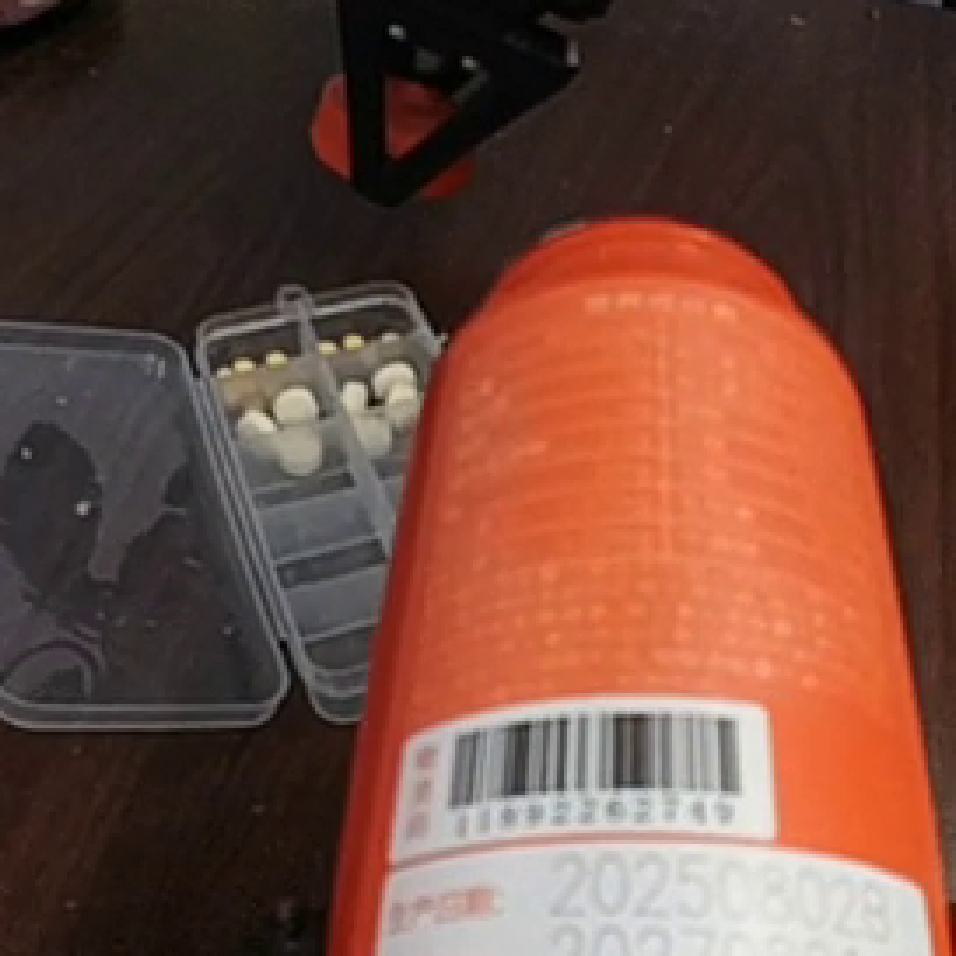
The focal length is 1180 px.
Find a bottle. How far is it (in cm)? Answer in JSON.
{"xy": [642, 926], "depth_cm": 6.8}
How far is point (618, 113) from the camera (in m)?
0.47
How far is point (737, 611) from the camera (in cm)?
8.8
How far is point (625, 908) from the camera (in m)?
0.07
